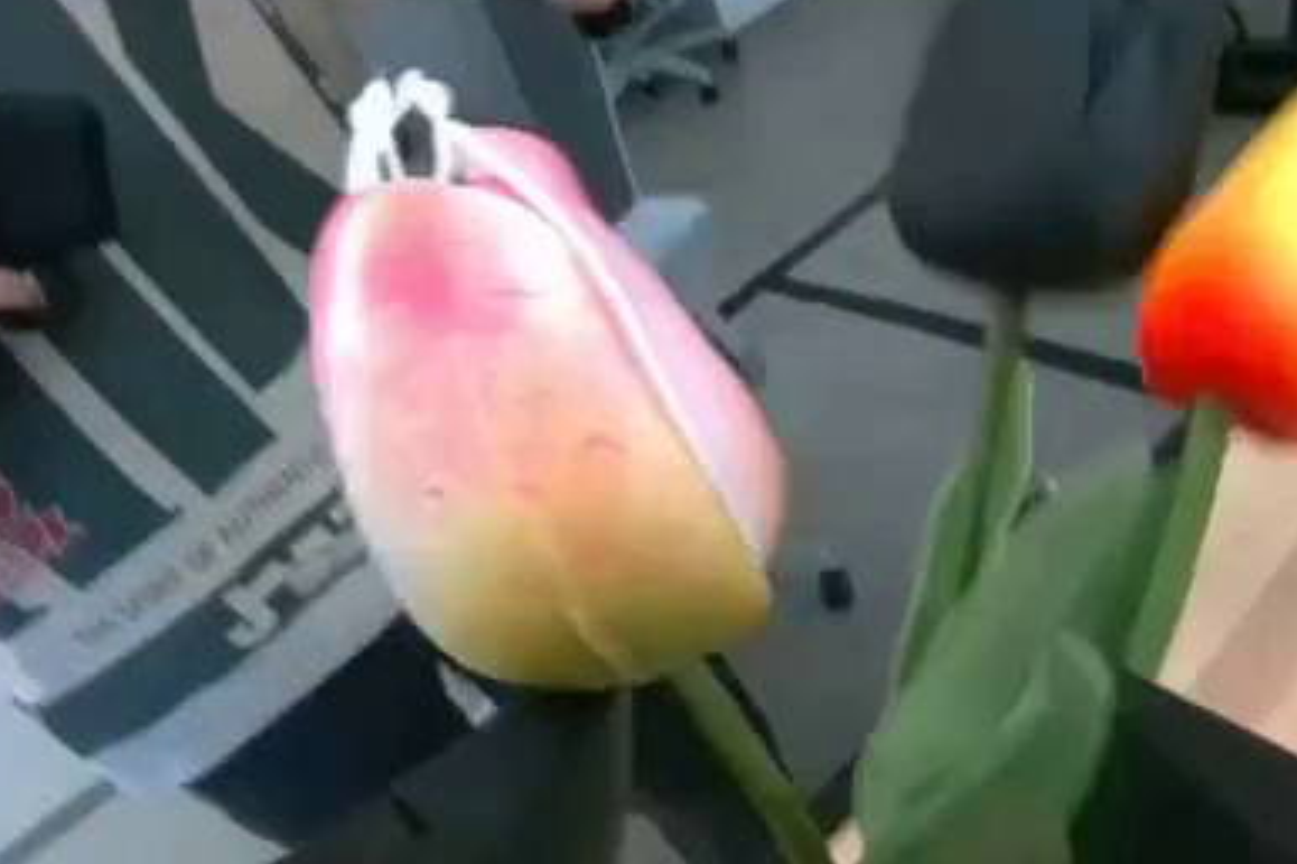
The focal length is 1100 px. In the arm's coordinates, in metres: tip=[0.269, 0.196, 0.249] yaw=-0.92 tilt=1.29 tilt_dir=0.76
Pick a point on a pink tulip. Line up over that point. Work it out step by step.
Pink tulip: at (546, 432)
Going straight down, the gripper lands at: (866, 708)
Error right in the image ~ -0.014 m
Error up in the image ~ -0.002 m
Image right, in the arm's axes = (cos(yaw), sin(yaw)) = (cos(-0.92), sin(-0.92)) = (0.606, -0.796)
Image up, in the arm's axes = (-sin(yaw), cos(yaw)) = (0.796, 0.606)
Move = error right * image right + error up * image up = -0.014 * (0.606, -0.796) + (-0.002) * (0.796, 0.606) = (-0.010, 0.010) m
Goal = tip + move = (0.269, 0.196) + (-0.010, 0.010) = (0.259, 0.206) m
Length of the move = sqrt((-0.010)**2 + 0.010**2) = 0.014 m
Lined up before moving (within 0.02 m)? 0.014 < 0.02, so yes
